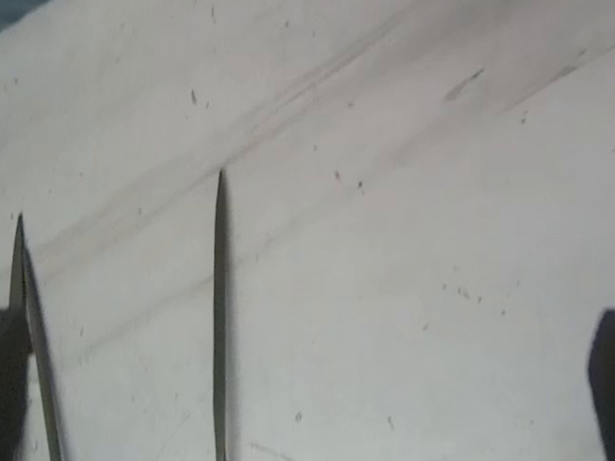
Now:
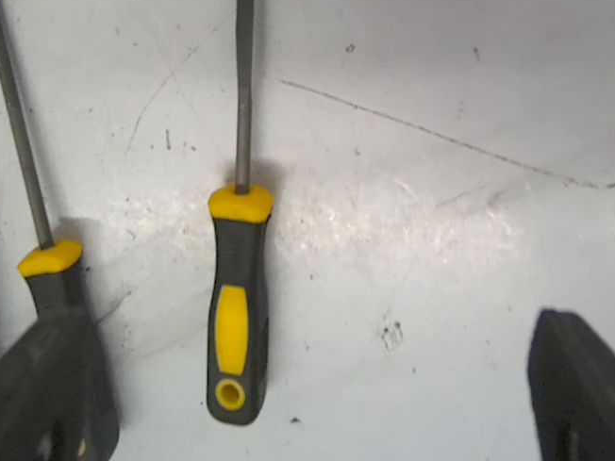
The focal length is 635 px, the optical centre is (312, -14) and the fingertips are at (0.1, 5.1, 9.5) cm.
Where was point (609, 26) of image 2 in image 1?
[484, 400]
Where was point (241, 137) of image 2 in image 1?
out of view
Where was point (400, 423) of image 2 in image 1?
out of view
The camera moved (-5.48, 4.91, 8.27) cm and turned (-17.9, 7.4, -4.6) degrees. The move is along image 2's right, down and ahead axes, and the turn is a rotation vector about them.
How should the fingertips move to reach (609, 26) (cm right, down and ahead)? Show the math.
In image 1: (484, 400)
Lens distortion: small
Corrected for the turn = (484, 400) rotated by (17.9, -7.4, 4.6) degrees = (360, 160)
Disparity in x = 360 - 609 = -249 px
Pixels from centre = 360 - 312 = 48 px
Depth = (focal length × move right - pixels from centre × move ahead) / disparity = (635 × (-5.48) - 48 × 8.27) / (-249) = (-3479.8 - 396.96) / (-249) = -3876.76 / (-249) = 15.6 cm
Right of the camera = (x - centre x) × depth / focal length = (609 - 312) × 15.6 / 635 = 7.3 cm
Down from the camera = (y - centre y) × depth / focal length = (26 - (-14)) × 15.6 / 635 = 1.0 cm
Offset = (right, down, depth) - fingertips = (7.3, 1.0, 15.6) - (0.1, 5.1, 9.5) = (7.2, -4.1, 6.1) cm
Would the fingertips close on that exact spot? no
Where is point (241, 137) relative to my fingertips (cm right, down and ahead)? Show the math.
In image 1: out of view, so can't triangulate
Depth by eye ≈ 17.5 cm
Right of the camera ≈ -2.0 cm
Down from the camera ≈ 3.9 cm
Offset = (right, down, depth) - fingertips = (-2.0, 3.9, 17.5) - (0.1, 5.1, 9.5) = (-2.1, -1.2, 8.0) cm
Would the fingertips close on that exact spot? no
